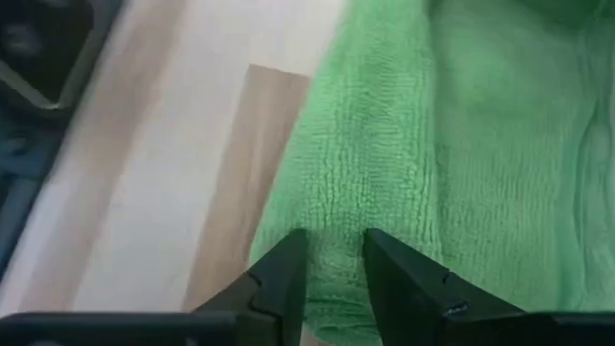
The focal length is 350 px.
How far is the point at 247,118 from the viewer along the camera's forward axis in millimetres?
133

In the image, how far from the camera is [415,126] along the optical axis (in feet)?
0.400

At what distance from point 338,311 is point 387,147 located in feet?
0.181

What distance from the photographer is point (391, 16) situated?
137 millimetres

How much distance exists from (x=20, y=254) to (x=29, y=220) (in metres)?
0.011

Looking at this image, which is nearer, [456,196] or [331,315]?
[331,315]

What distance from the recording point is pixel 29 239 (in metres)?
0.110

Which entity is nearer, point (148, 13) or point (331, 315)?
point (331, 315)

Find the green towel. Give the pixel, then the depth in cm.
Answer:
(332,244), 10.7 cm

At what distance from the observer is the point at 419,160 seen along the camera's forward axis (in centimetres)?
11.8

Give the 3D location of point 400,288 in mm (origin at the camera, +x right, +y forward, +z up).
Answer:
(20, 76, -25)

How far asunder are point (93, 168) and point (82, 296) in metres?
0.043

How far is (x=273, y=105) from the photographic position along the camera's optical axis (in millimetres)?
136

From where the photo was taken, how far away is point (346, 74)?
0.126 metres

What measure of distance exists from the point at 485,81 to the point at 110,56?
0.151 metres

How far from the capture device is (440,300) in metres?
0.062

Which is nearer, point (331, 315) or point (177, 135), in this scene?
point (331, 315)

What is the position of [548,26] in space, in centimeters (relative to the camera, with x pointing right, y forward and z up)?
(11.1, 16.1, 6.7)
